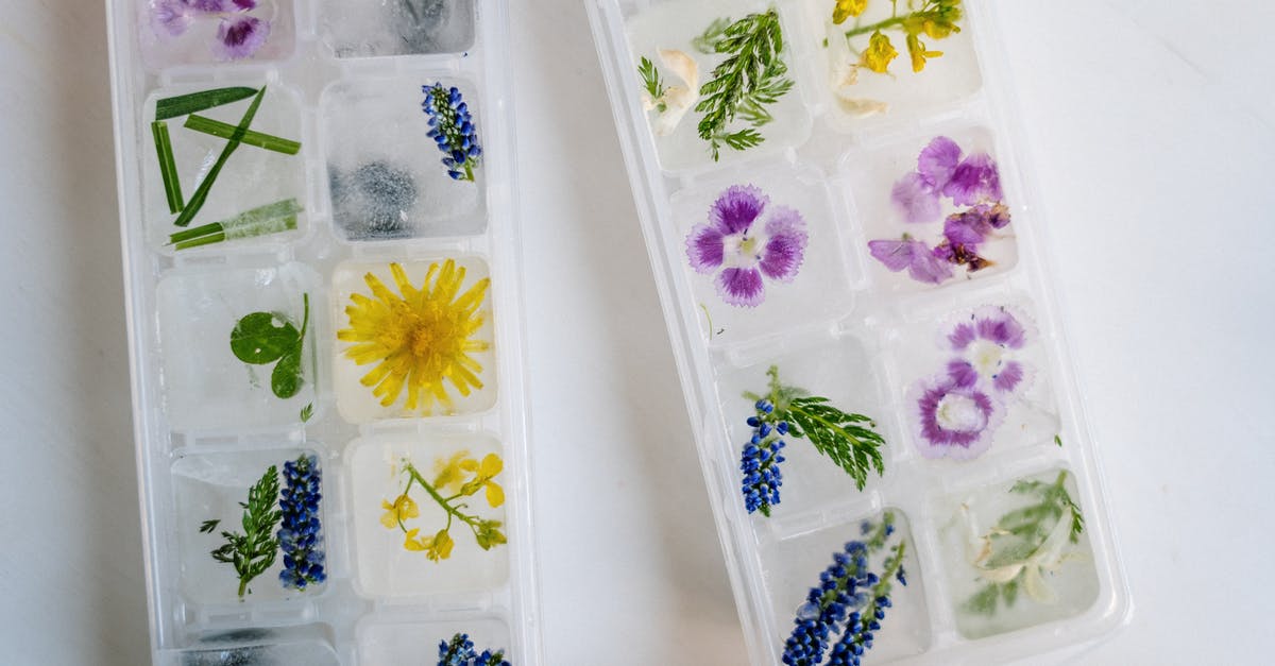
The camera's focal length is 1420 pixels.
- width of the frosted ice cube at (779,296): 38 millimeters.
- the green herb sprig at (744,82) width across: 16 millimeters.
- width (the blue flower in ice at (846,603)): 15 millimeters.
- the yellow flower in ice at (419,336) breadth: 32 millimeters.
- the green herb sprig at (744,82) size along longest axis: 32 millimeters.
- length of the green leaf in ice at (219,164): 34 millimeters.
